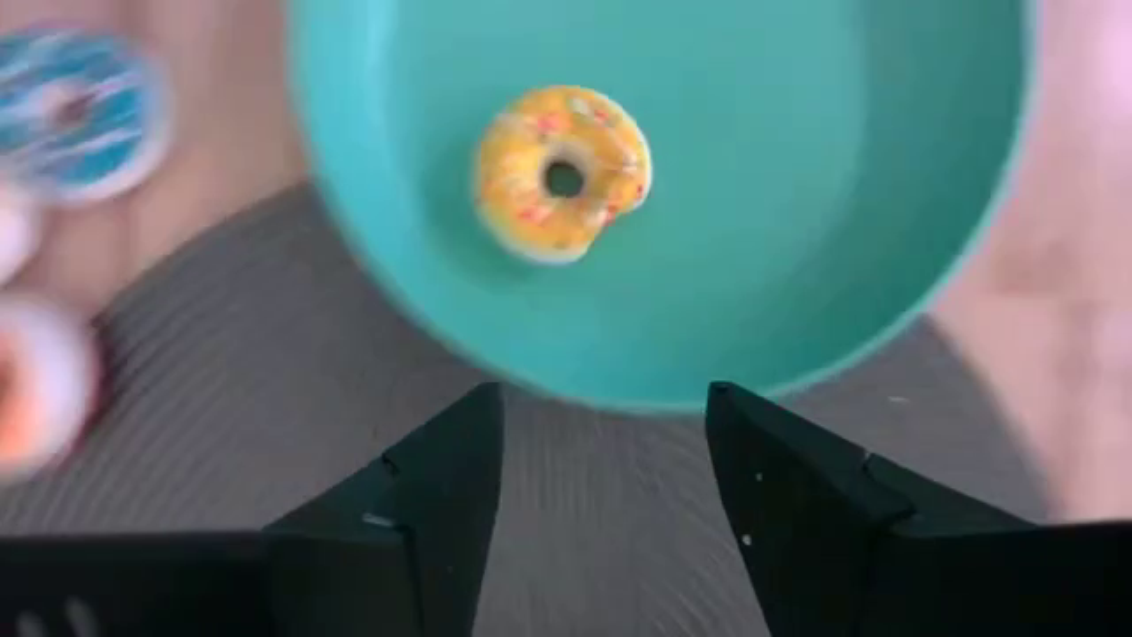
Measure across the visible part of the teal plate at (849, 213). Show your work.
Actual span: about 17.7 cm
Opposite edges: (329, 206), (993, 206)
Span in the image = 993 - 329 = 664 px
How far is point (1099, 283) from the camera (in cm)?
18.6
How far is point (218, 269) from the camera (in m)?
0.17
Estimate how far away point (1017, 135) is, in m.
0.15
